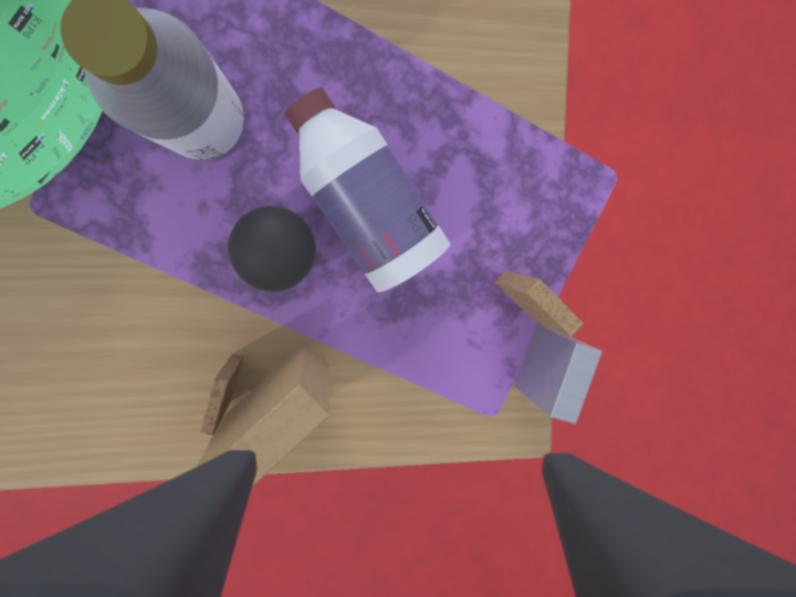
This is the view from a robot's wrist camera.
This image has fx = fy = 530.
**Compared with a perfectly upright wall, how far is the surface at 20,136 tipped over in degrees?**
47 deg

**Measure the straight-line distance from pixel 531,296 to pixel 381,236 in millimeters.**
103 mm

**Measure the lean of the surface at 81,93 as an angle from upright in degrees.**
45 deg

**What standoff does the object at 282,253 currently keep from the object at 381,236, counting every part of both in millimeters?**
13 mm

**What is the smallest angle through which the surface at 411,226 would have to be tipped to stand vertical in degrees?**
68 deg

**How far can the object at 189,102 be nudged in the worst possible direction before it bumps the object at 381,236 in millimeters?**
27 mm

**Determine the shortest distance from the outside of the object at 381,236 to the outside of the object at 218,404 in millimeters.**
106 mm

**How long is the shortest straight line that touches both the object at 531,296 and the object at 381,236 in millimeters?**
53 mm

